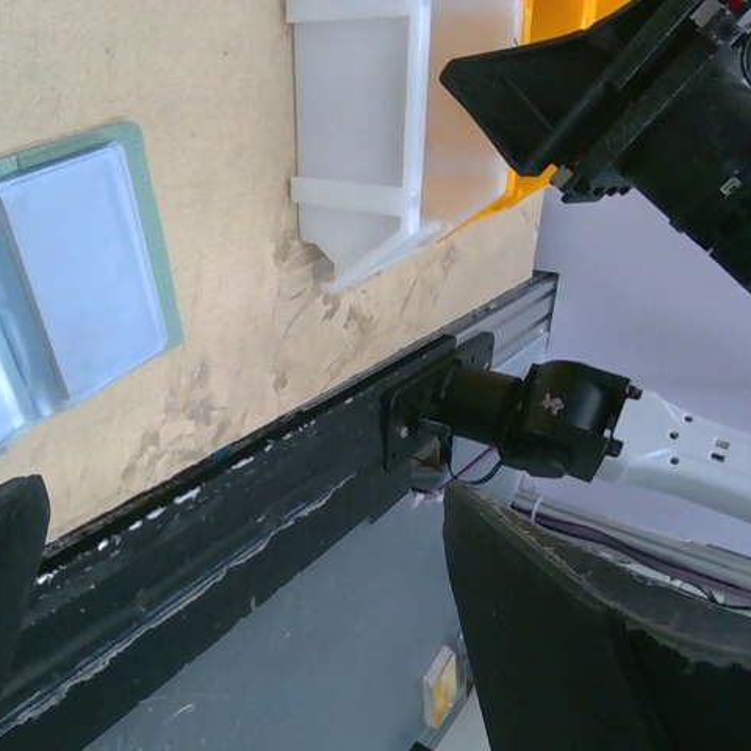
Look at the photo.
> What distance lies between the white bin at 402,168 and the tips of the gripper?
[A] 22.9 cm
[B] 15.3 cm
A
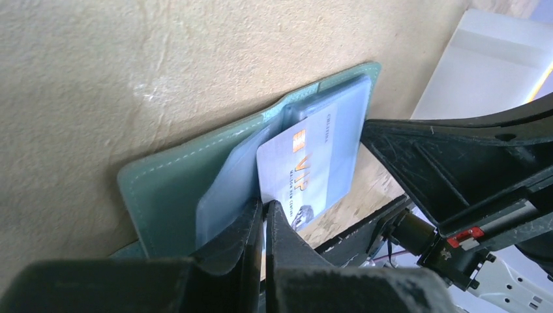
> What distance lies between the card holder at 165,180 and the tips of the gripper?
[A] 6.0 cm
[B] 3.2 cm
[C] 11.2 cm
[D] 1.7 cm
A
